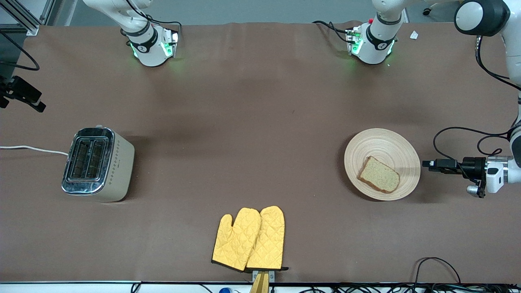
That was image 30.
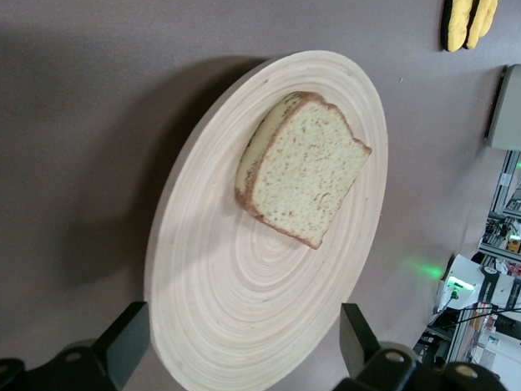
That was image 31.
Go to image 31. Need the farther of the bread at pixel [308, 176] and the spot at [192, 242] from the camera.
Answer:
bread at pixel [308, 176]
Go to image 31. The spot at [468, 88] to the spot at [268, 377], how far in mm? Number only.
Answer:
739
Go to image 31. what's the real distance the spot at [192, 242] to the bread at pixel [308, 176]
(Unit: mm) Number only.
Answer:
111
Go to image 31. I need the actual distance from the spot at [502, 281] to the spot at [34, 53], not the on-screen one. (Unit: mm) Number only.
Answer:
1335
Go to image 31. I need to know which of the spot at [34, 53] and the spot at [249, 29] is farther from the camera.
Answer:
spot at [249, 29]
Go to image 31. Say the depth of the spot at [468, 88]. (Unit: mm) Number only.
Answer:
714
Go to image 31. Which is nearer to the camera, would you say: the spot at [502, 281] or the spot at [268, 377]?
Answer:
spot at [268, 377]
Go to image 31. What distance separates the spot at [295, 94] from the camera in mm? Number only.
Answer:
232
